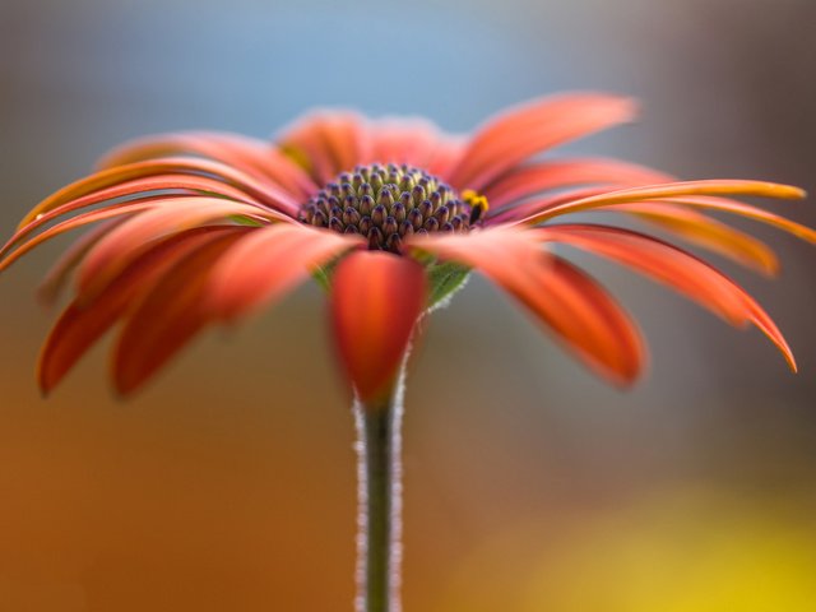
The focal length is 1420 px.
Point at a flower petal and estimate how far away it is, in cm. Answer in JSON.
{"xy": [691, 200], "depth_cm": 11.0}
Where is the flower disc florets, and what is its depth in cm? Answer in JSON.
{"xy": [389, 205], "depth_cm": 12.9}
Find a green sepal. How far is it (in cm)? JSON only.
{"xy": [445, 282], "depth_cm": 11.6}
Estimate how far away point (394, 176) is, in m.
0.13
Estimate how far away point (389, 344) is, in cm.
8.9
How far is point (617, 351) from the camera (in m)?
0.09
